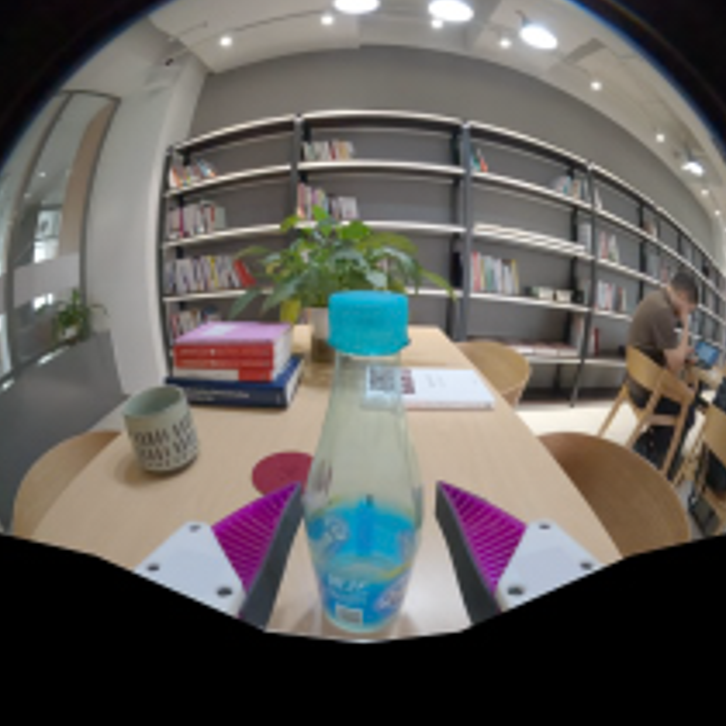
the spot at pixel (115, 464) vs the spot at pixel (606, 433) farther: the spot at pixel (606, 433)
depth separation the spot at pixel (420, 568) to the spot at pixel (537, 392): 2058 millimetres
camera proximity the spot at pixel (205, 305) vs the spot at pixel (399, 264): the spot at pixel (399, 264)
